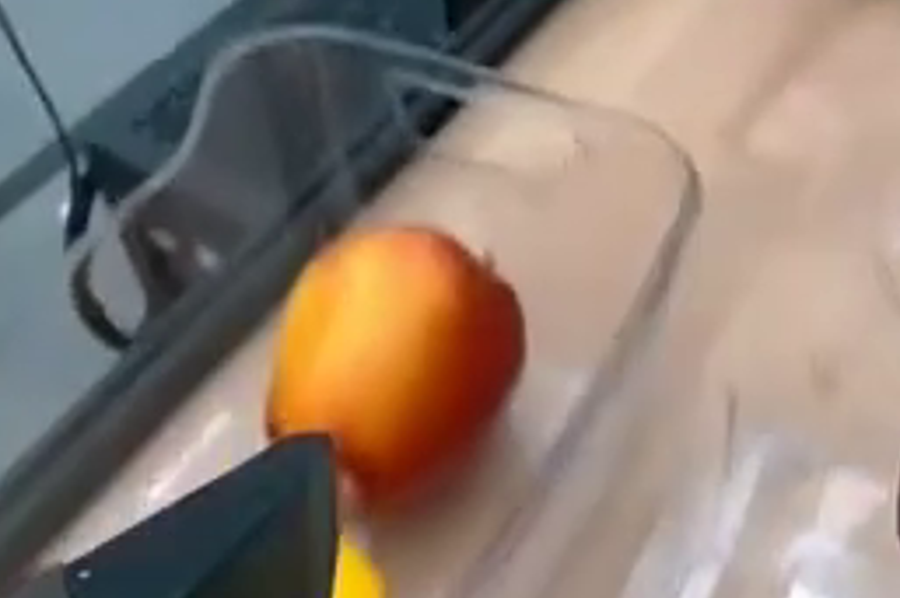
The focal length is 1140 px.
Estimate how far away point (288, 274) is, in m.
0.45
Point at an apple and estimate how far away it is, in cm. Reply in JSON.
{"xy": [400, 361], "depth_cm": 33.1}
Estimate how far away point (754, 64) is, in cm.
54.5
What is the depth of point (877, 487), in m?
0.38
